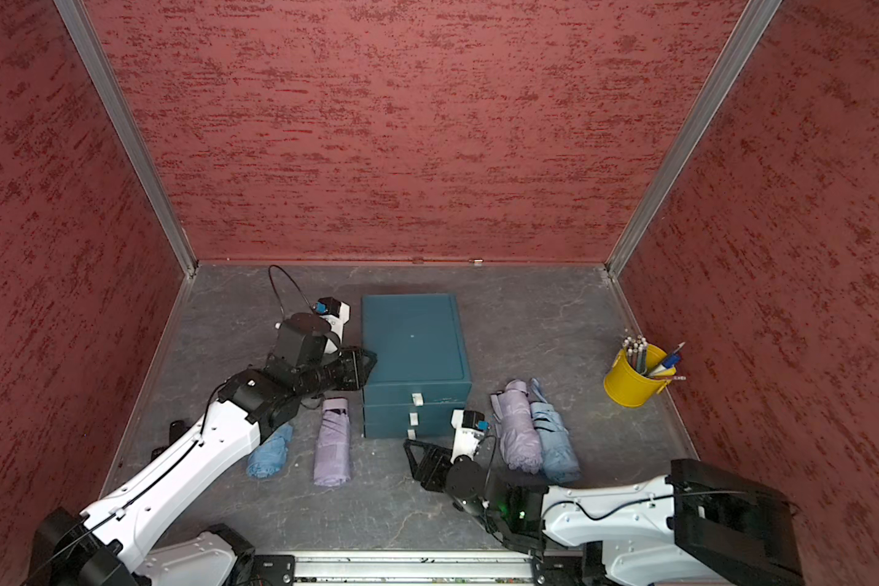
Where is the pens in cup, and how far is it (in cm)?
(636, 346), 85.7 cm
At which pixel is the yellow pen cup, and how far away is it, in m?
(626, 386), 0.927 m
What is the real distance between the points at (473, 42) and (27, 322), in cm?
90.2
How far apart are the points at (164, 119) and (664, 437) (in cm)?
125.4
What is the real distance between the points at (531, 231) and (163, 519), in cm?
105.0
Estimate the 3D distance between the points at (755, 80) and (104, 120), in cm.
124.9
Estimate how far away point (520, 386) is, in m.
0.94
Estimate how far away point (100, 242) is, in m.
0.88
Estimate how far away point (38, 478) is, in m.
0.73
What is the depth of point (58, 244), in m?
0.76
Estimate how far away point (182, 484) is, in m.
0.46
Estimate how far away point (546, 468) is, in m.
0.85
